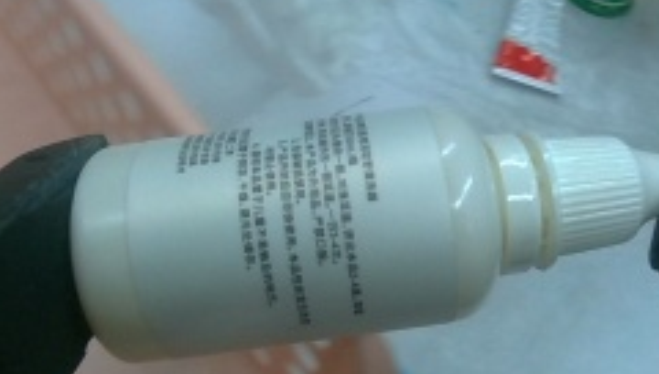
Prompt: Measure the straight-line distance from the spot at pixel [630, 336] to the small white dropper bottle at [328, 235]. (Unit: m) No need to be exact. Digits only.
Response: 0.19

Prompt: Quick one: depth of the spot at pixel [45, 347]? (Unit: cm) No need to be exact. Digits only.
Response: 7

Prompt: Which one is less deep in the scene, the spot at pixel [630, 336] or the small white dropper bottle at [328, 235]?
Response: small white dropper bottle at [328, 235]

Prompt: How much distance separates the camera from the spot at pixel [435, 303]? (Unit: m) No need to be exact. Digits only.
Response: 0.07

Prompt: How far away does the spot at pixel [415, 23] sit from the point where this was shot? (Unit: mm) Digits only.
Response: 280

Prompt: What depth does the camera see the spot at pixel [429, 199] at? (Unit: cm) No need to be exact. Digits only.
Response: 7

